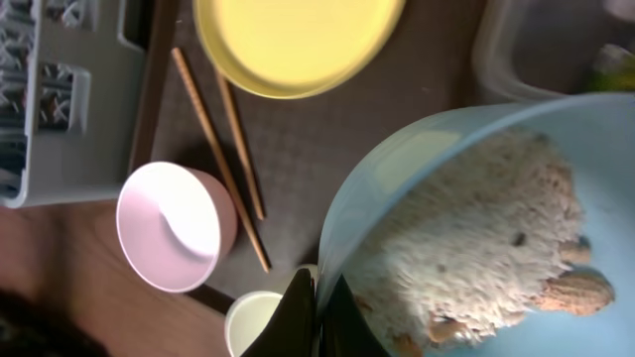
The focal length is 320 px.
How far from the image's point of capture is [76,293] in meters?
0.41

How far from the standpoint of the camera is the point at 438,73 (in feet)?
0.81

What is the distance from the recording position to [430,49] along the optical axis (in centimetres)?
24.8

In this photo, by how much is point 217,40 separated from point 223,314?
10.80 inches

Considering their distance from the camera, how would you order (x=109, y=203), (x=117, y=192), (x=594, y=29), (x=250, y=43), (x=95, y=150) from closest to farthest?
(x=594, y=29) → (x=250, y=43) → (x=95, y=150) → (x=117, y=192) → (x=109, y=203)

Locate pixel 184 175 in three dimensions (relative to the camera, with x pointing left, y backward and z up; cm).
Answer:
(12.1, -29.7, 0.2)

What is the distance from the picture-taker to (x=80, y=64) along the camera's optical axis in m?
0.29

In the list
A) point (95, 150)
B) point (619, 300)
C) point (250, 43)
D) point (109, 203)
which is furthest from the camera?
point (109, 203)

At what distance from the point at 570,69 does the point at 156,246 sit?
38.3cm

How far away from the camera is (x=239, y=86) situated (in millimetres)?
291

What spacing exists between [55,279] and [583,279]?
554 millimetres

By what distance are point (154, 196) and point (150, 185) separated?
0.70 inches

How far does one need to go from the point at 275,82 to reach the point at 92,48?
0.560 ft

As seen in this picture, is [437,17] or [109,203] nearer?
[437,17]

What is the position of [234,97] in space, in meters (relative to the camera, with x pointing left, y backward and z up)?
(0.077, -0.308, 0.076)

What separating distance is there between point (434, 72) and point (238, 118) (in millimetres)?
178

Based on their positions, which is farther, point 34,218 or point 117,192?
point 34,218

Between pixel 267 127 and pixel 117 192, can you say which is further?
pixel 117 192

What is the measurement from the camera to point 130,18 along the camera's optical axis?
0.32 meters

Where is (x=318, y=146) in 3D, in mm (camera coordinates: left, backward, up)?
(-4, -284, 27)

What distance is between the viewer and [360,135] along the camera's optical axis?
271mm

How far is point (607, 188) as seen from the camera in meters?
0.11

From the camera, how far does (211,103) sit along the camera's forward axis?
318 mm
